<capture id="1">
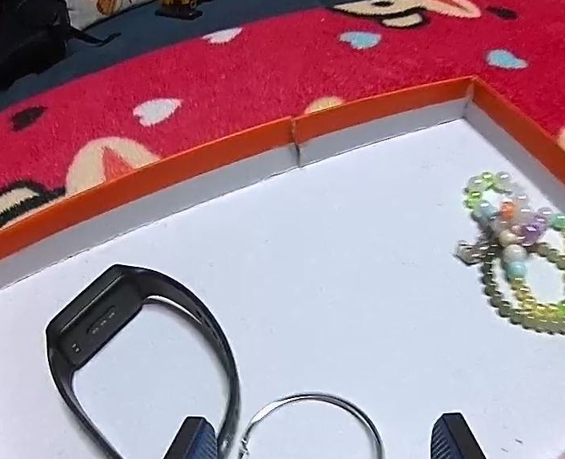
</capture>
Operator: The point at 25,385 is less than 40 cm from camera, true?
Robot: yes
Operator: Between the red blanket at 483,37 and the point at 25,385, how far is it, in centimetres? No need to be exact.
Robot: 40 cm
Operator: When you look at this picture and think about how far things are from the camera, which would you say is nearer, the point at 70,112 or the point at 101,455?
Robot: the point at 101,455
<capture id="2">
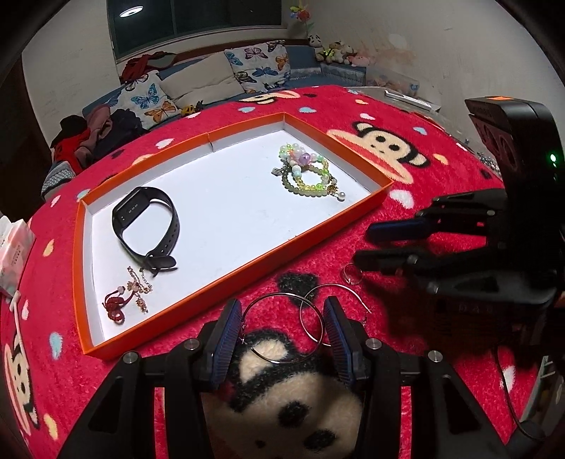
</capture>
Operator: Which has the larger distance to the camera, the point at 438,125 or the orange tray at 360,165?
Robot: the point at 438,125
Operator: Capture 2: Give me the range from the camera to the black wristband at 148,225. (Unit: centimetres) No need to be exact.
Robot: 18 cm
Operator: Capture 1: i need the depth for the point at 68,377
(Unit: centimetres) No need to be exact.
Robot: 17 cm
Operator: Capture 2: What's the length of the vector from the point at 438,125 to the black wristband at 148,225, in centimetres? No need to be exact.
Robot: 63 cm
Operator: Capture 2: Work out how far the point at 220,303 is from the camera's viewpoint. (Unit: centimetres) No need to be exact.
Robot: 15 cm
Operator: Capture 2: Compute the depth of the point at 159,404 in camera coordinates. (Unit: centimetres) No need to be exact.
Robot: 10 cm
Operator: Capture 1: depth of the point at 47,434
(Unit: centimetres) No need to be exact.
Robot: 16 cm
